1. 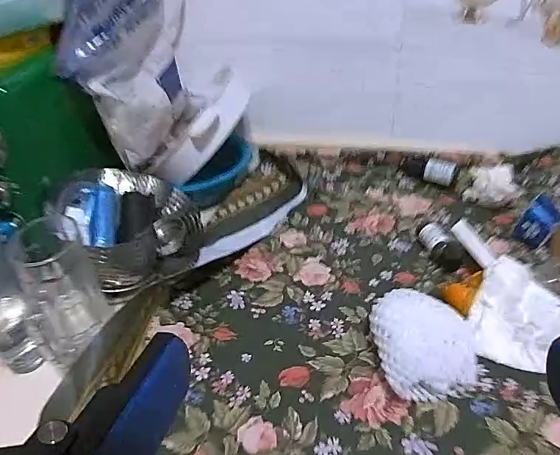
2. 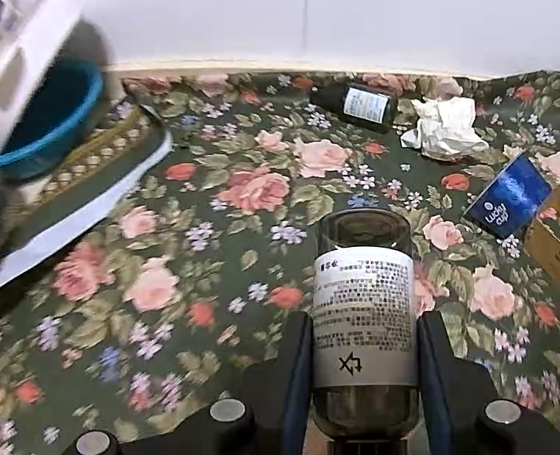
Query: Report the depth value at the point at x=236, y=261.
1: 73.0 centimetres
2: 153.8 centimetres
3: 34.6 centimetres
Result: 3: 34.6 centimetres
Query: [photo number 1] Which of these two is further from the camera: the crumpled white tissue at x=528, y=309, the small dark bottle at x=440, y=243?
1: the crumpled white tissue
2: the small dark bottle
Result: 2: the small dark bottle
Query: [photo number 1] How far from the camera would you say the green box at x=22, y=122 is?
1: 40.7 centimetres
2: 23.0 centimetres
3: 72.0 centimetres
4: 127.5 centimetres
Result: 1: 40.7 centimetres
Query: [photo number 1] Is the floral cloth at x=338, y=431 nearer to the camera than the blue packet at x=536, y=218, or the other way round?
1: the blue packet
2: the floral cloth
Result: 2: the floral cloth
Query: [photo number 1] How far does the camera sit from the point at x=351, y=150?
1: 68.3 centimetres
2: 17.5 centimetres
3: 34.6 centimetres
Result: 1: 68.3 centimetres
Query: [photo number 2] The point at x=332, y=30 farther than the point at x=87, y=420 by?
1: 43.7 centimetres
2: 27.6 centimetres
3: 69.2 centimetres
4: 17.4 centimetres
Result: 4: 17.4 centimetres
